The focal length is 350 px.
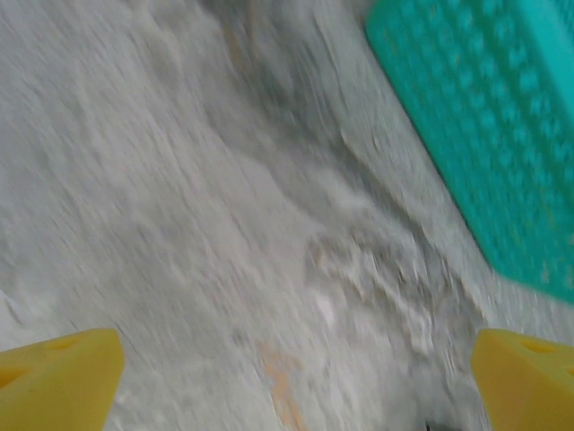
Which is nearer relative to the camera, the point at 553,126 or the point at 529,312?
the point at 553,126

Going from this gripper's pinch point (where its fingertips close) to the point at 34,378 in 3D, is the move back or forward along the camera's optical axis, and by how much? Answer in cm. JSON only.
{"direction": "back", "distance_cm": 2.7}

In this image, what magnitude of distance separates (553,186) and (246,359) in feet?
0.520

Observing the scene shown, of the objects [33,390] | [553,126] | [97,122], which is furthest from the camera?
[97,122]

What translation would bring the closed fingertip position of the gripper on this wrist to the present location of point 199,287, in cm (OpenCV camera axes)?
(-4.4, -0.2, 7.1)

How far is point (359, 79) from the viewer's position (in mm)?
208

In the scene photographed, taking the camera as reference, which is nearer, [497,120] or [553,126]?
[553,126]

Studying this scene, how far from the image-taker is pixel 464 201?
217mm

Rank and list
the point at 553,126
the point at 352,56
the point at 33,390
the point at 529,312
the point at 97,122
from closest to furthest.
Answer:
1. the point at 33,390
2. the point at 553,126
3. the point at 97,122
4. the point at 352,56
5. the point at 529,312

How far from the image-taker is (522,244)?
7.57 inches

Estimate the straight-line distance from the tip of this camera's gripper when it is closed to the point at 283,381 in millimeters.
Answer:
96

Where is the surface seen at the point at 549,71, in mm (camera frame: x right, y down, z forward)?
(88, -49, 119)

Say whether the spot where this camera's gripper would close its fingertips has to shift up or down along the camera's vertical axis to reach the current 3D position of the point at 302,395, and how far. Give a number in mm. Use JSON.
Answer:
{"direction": "down", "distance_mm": 57}

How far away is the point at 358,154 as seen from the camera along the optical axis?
20.4cm

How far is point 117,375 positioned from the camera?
0.093 m

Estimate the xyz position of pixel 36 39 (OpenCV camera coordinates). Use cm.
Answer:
(-10.8, -7.5, 14.7)

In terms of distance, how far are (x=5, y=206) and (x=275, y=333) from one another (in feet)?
0.422

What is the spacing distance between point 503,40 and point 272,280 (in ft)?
0.462

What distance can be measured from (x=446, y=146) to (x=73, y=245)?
0.196 meters

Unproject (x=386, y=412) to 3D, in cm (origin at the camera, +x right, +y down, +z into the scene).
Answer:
(5.4, 11.1, 19.7)

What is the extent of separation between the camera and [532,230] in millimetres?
178

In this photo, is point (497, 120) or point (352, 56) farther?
point (352, 56)

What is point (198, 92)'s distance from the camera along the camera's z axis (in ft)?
0.563

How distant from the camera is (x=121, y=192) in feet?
0.508

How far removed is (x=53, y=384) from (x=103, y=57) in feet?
0.463

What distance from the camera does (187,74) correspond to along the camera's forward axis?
0.170m

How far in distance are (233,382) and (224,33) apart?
6.80 inches
